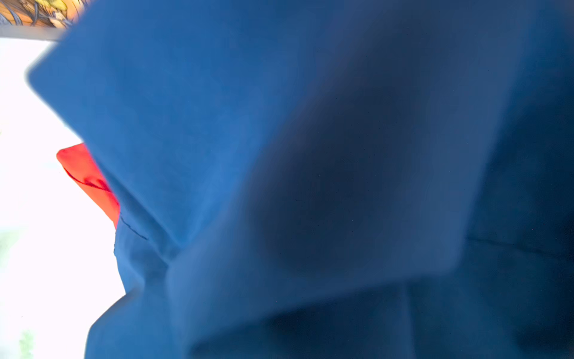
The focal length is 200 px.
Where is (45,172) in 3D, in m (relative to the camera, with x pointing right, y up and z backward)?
(-0.328, 0.023, -0.279)

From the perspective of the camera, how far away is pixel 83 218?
0.263 metres

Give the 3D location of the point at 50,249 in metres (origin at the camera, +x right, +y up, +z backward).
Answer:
(-0.297, -0.071, -0.257)

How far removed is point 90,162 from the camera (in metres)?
0.213

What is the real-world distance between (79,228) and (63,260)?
39 millimetres

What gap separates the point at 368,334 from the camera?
73 mm

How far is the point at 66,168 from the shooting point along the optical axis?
0.211 m

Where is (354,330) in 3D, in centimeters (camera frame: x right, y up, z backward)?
(2.7, -4.9, -7.4)

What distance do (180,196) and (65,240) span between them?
0.314m

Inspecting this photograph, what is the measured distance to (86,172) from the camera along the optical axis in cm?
21.4

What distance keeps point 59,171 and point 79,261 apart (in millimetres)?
124

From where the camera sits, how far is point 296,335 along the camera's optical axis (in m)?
0.077

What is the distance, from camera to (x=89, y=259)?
251mm

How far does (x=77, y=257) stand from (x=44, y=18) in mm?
400

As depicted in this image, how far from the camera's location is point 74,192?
0.271 metres

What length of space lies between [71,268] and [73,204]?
77mm

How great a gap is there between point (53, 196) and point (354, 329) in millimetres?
392

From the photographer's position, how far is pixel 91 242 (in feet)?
0.839
